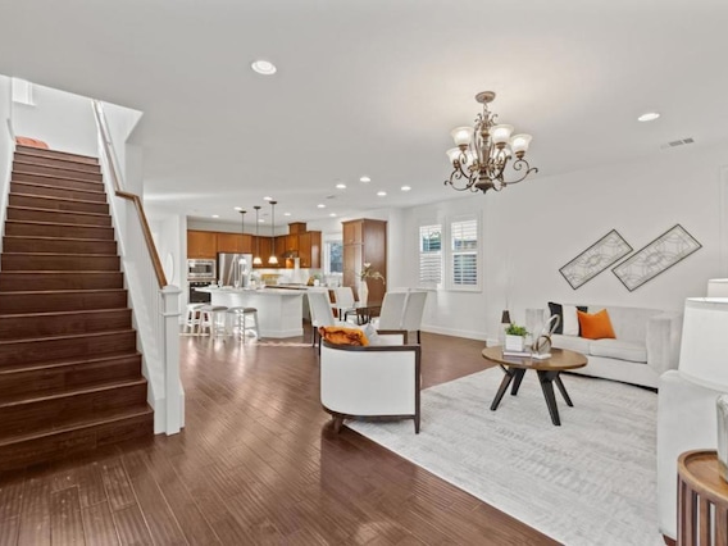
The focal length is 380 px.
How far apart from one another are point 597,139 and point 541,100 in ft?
4.53

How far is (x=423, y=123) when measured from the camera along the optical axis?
361cm

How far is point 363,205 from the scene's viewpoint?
26.7 feet

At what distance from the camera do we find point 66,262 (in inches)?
156

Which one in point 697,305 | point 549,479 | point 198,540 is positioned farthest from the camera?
point 549,479

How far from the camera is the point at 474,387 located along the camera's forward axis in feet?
13.5

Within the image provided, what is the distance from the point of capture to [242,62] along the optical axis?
2.61 metres

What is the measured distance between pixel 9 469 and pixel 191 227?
8.79 metres

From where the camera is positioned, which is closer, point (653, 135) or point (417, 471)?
point (417, 471)

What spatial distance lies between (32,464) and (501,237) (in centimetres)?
612

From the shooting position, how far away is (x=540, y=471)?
239 cm

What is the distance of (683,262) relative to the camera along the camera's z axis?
4.30 metres

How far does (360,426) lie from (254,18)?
9.63 feet

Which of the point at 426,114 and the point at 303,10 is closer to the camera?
the point at 303,10

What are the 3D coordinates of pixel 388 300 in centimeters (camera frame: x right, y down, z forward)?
(39, 41, 564)

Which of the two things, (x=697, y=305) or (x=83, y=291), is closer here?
(x=697, y=305)

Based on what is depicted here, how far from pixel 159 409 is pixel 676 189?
19.4 feet

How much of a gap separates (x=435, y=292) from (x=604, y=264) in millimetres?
3353

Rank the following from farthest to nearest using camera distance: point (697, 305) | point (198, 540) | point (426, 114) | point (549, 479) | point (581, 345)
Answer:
point (581, 345), point (426, 114), point (549, 479), point (198, 540), point (697, 305)

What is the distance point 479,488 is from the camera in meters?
2.21

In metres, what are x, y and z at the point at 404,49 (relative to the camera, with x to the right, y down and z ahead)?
(0.26, -1.42, 2.40)

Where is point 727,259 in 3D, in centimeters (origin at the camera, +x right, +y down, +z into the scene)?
(402, -15, 400)

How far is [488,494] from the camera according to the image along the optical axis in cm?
216
